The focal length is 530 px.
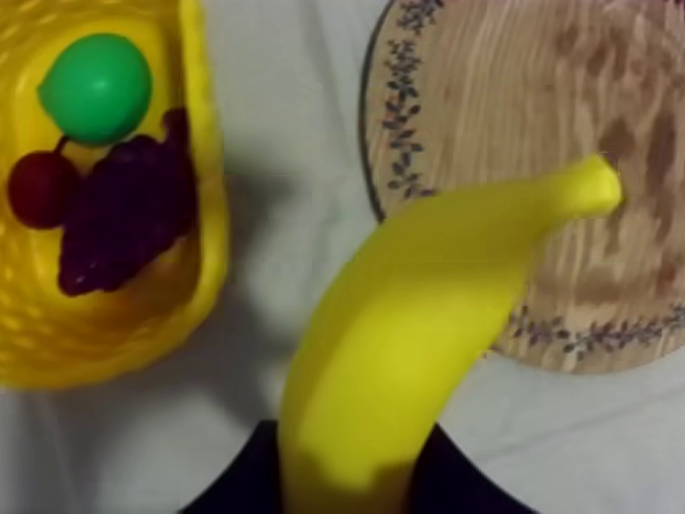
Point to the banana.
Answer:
(399,342)

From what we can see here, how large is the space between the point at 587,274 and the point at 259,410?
0.784 ft

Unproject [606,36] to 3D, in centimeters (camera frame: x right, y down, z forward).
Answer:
(18.7, -15.6, 31.8)

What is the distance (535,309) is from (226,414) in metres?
0.217

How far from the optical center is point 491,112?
32.4cm

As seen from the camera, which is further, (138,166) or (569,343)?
(569,343)

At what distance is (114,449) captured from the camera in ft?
1.129

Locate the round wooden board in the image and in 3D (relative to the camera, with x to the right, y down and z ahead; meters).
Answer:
[640,178], at (0.211, -0.056, 0.329)

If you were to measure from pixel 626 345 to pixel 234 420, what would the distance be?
0.275 meters

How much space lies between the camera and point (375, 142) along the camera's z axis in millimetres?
315

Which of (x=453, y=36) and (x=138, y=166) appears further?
(x=453, y=36)

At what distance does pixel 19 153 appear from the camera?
311 mm

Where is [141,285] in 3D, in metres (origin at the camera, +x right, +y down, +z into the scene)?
(-0.121, 0.017, 0.303)

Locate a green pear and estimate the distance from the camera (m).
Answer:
(96, 86), 0.263 m

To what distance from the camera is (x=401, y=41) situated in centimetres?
31.1

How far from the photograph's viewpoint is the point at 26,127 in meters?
0.310

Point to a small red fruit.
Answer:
(41,189)

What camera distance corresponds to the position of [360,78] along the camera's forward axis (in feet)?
1.057

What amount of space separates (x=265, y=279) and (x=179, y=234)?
73 mm

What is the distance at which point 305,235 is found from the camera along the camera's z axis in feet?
1.085
